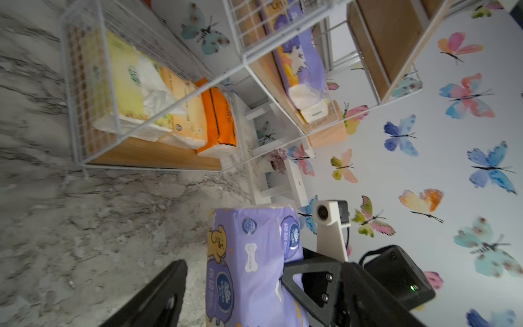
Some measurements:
1. How far does the wrapper @ [246, 255] sit to either side of the jaws in millimetres? Digits only. Positive means right.
-14
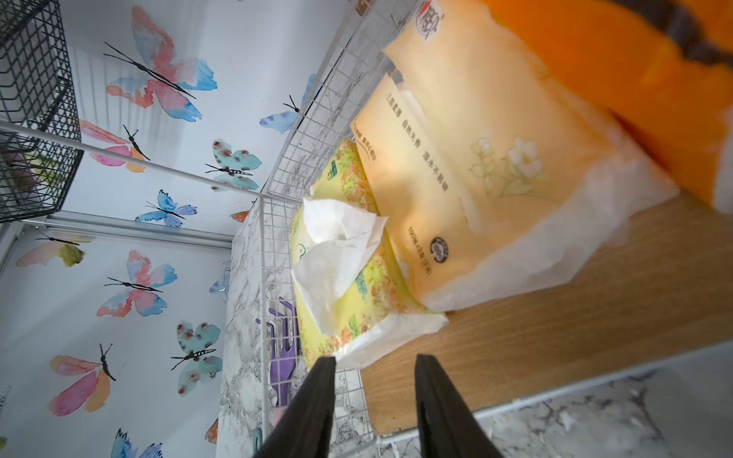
2. How far does the bottom board @ [594, 317] sit to either side of the jaws in millimetres? Digits only. Count right as positive.
86
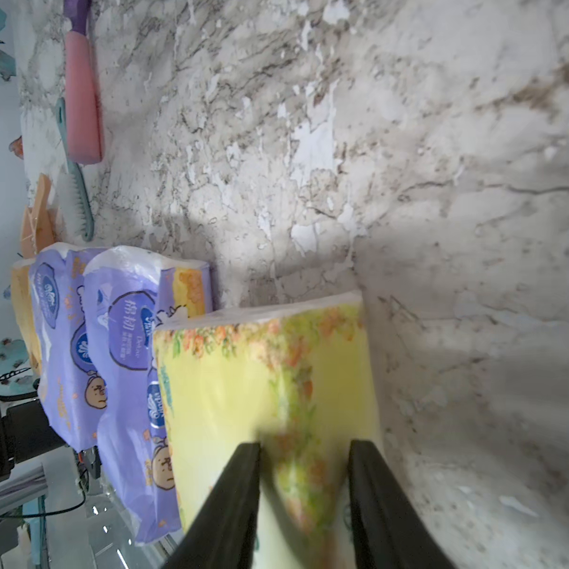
3. How far does the yellow floral pack @ [232, 394] sit to either side of the jaws in millimetres? Digits only. Use signs: + is right.
-20
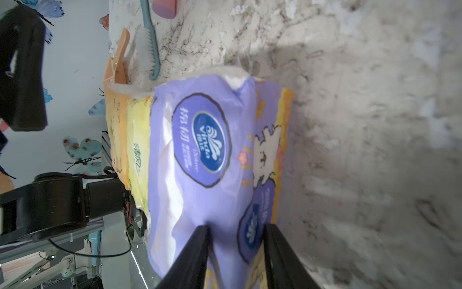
4. How far does the peach-orange pack @ [113, 140] sit to either side of the jaws in millimetres? Digits only. Positive means right.
-162
